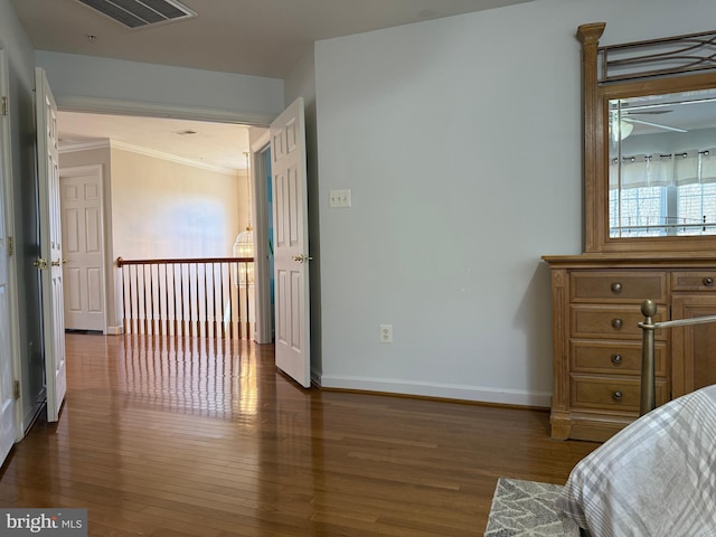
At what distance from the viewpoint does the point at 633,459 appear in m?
1.07

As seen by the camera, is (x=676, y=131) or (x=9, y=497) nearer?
(x=9, y=497)

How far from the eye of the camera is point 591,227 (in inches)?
107

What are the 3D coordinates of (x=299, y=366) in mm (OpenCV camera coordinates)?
(-411, 685, 3527)

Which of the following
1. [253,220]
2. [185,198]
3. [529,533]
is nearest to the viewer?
[529,533]

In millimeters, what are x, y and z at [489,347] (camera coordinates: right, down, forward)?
(790, 474, 3029)

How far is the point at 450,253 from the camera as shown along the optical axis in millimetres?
3094

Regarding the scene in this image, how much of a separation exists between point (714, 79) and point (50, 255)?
362 cm

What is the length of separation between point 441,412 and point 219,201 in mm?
6752

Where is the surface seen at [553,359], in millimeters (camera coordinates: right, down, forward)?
(968, 452, 2500)

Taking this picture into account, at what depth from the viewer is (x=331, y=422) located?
276 centimetres

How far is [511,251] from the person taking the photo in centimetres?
296

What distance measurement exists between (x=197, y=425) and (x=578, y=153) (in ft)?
8.47

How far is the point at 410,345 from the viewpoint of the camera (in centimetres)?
322

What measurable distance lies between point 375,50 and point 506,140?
103cm

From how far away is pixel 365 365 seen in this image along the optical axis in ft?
11.0

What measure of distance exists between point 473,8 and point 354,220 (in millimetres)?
1445

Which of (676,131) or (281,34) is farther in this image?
(281,34)

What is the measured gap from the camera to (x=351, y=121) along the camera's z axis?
10.9ft

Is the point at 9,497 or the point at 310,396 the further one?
the point at 310,396

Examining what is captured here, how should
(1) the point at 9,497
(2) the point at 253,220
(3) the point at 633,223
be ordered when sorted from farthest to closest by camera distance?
(2) the point at 253,220 → (3) the point at 633,223 → (1) the point at 9,497

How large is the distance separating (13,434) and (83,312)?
4.41 metres

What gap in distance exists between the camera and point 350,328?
11.1 ft
